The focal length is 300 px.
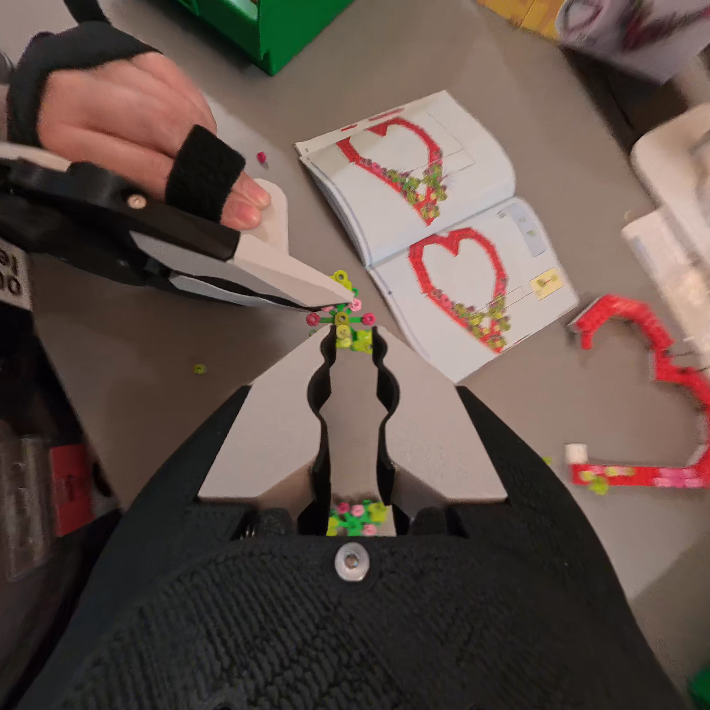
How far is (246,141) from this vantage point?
0.26m

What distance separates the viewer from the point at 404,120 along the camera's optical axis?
278mm

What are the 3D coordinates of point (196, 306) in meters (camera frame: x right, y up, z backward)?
(-0.123, 0.038, -0.230)

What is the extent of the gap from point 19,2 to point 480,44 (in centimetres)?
41.8

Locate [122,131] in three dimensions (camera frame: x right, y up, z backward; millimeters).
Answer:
(-93, 89, -119)

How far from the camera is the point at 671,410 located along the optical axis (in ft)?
0.94

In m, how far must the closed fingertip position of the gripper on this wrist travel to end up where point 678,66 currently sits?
0.51

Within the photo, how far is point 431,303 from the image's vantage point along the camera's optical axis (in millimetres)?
259

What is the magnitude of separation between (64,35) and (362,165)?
0.604 feet

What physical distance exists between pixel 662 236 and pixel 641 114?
151mm

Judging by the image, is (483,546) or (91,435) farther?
(91,435)

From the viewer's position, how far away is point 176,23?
0.26m

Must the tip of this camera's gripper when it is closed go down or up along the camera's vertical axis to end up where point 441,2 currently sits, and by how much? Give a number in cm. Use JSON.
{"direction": "up", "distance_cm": 36.1}

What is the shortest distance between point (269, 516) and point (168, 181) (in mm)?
132

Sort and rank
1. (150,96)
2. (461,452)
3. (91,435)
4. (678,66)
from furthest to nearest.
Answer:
(678,66) > (91,435) > (150,96) > (461,452)

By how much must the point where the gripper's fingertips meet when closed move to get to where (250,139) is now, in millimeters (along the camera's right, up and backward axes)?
(-90, 173, -105)

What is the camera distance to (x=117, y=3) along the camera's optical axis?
258 mm

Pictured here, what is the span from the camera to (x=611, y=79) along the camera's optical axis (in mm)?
340

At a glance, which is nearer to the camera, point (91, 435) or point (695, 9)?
point (91, 435)

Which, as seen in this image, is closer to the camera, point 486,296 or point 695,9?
point 486,296

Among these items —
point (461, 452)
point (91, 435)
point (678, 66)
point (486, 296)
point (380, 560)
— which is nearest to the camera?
point (380, 560)

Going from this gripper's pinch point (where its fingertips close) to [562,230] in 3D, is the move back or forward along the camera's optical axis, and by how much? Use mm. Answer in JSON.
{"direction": "forward", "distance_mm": 145}

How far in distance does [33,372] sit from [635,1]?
578 millimetres

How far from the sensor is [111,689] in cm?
3.8

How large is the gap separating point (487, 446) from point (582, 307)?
293mm

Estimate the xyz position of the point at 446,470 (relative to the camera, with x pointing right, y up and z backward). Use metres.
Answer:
(0.021, -0.027, -0.069)

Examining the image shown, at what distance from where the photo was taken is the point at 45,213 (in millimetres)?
111
